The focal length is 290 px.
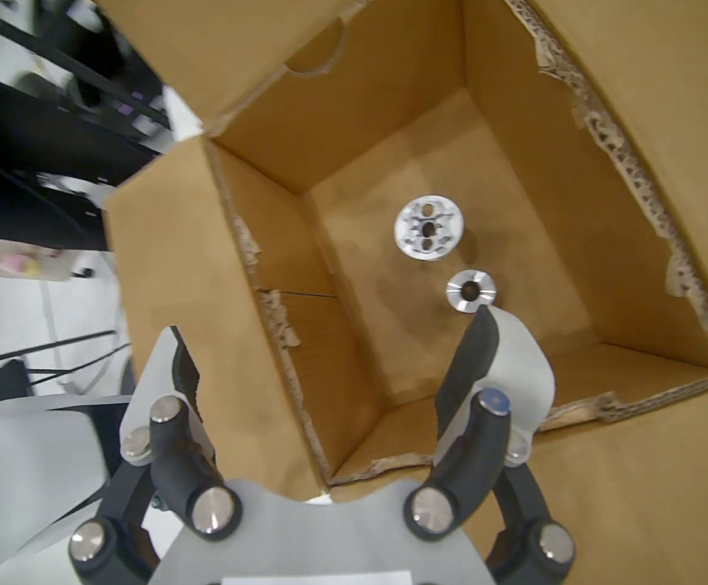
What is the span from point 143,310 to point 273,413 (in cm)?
14.2

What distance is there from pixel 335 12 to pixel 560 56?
0.498 ft

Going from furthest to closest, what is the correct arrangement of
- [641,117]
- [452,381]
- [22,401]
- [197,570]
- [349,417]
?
1. [22,401]
2. [349,417]
3. [641,117]
4. [452,381]
5. [197,570]

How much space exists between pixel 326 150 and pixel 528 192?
21.2cm

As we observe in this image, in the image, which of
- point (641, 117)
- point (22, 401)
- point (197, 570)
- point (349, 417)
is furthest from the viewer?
point (22, 401)

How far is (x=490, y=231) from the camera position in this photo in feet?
0.993

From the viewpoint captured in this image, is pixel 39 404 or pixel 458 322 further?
pixel 39 404

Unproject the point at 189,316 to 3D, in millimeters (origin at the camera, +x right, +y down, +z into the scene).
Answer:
(-130, 21, 225)

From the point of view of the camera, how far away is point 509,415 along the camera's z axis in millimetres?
71

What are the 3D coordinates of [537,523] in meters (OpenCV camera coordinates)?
(0.043, 0.054, 0.067)

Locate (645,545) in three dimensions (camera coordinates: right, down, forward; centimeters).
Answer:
(13.3, 11.4, 12.0)

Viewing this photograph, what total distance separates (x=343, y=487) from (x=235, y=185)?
25.2cm

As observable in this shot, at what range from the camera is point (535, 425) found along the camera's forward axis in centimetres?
7.8

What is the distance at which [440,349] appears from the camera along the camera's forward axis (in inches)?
12.40

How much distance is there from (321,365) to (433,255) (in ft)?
0.477

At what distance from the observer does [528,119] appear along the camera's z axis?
21.4 cm

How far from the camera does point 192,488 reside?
5.9 centimetres

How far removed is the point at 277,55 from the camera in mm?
214

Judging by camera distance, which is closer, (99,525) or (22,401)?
(99,525)

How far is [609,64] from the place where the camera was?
14.1cm

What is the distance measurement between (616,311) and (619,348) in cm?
3.3

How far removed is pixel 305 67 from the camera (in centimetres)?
22.6

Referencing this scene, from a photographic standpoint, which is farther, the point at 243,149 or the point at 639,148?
the point at 243,149
